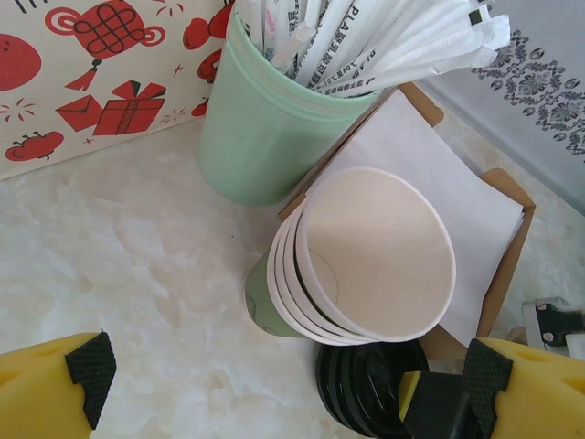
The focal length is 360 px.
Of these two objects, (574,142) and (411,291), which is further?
(574,142)

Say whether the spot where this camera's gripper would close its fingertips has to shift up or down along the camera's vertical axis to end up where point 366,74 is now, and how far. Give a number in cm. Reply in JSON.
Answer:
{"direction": "up", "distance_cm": 11.3}

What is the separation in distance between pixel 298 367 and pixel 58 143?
254 mm

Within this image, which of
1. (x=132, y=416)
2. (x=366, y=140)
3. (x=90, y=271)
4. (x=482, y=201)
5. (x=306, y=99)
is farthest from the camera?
(x=482, y=201)

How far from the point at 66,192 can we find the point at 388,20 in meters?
0.259

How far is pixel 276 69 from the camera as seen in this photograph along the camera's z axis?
19.1 cm

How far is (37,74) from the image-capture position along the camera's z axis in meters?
0.201

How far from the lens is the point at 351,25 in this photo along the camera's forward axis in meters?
0.214

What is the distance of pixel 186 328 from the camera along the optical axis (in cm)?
27.7

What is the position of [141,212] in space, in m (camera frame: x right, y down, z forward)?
(-0.119, -0.008, 0.295)

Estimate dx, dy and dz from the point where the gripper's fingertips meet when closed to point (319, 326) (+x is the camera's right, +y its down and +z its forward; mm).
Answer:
(16, 17, 85)

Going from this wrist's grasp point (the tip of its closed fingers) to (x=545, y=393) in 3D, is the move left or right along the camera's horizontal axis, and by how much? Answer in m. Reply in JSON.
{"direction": "right", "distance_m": 0.048}

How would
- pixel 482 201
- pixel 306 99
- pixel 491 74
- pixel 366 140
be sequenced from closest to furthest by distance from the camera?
pixel 306 99 < pixel 366 140 < pixel 482 201 < pixel 491 74

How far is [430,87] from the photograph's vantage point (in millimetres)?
520

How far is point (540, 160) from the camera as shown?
1.763 ft

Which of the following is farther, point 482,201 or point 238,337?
point 482,201

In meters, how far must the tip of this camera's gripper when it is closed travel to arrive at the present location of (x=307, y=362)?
0.225

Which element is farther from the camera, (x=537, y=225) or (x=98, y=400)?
(x=537, y=225)

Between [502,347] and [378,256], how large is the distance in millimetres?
155

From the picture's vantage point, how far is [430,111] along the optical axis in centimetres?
39.9

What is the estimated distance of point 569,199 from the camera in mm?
554

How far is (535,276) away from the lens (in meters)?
0.444

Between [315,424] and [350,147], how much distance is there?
0.244 meters

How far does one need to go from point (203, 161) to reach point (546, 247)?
1.487 feet

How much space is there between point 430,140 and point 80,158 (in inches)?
13.57

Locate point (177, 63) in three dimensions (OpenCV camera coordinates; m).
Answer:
(-0.077, -0.112, 0.253)

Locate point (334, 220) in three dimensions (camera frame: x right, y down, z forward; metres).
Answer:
(0.031, -0.001, 0.235)
